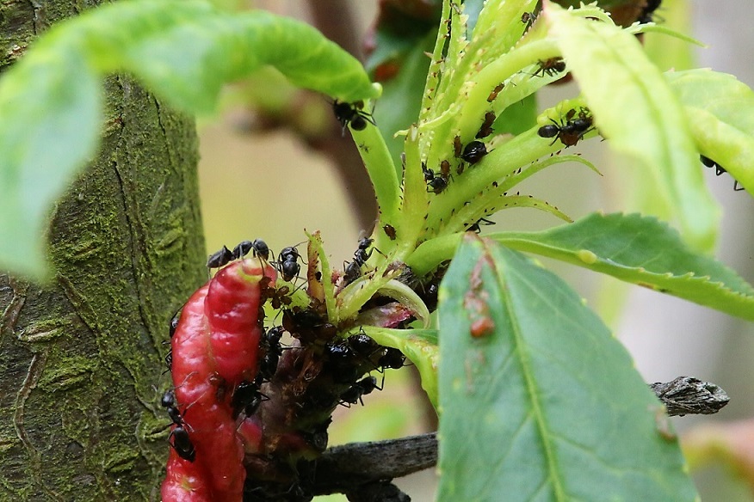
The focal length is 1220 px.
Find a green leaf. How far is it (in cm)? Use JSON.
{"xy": [414, 352], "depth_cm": 8.6}
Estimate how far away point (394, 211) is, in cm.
9.6
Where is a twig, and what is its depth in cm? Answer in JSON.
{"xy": [690, 396], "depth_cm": 9.0}
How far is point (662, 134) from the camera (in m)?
0.071
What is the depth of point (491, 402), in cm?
7.7
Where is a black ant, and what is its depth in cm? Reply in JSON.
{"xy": [179, 429], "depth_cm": 9.2}
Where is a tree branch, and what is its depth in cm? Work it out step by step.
Position in the image: (424, 449)
Edge pixels: (314, 480), (724, 390)
Size in the image = √((724 - 314)² + (480 - 390)²) = 420 px
True size ≈ 3.3 cm
Depth = focal length · true size / size in the image = 1220 · 3.3 / 420 = 9.6 cm
